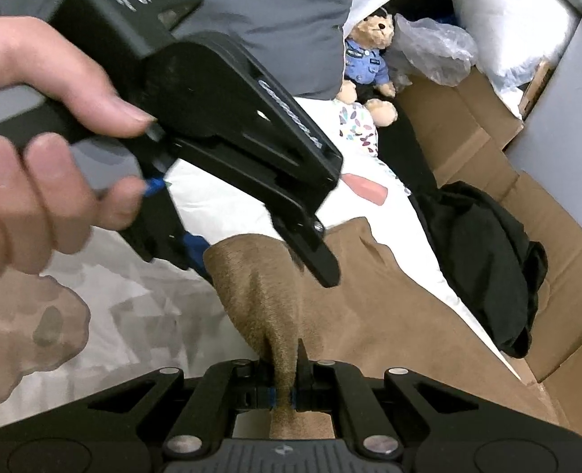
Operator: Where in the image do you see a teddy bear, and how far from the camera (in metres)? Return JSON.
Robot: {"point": [367, 61], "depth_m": 0.630}
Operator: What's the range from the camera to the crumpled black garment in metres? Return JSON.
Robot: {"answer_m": 0.414}
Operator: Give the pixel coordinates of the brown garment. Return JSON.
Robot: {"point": [378, 323]}
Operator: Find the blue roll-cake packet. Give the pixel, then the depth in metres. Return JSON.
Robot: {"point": null, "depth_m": null}
